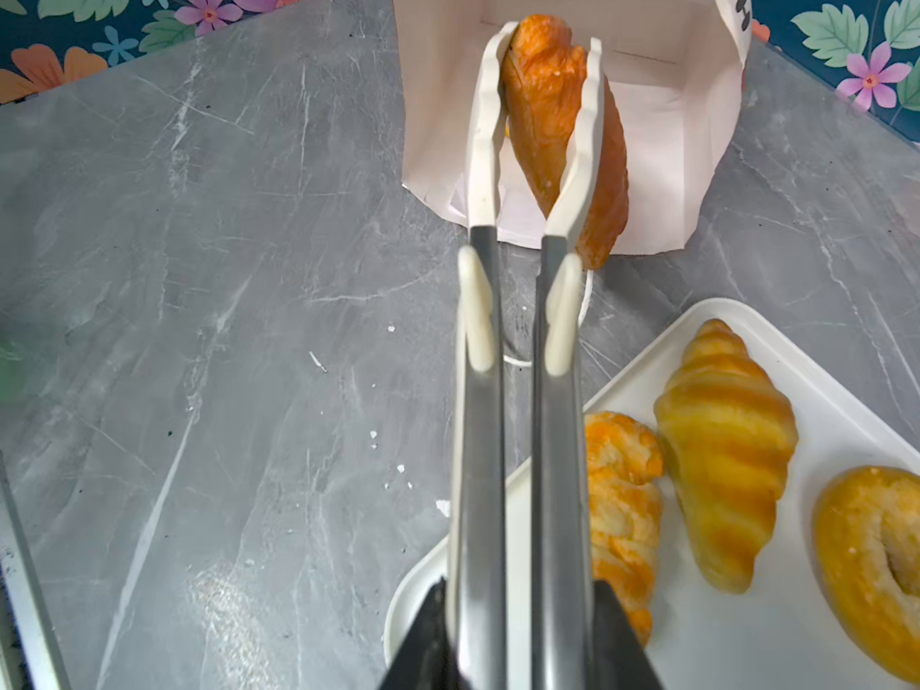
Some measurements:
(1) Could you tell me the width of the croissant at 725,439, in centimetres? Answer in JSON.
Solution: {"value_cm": 7.3}
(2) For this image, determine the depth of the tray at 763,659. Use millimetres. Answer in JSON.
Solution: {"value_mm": 252}
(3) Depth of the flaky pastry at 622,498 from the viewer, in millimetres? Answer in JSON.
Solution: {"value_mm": 241}
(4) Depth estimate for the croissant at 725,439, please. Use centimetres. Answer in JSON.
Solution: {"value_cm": 26.0}
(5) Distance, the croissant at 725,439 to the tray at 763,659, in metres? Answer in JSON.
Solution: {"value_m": 0.109}
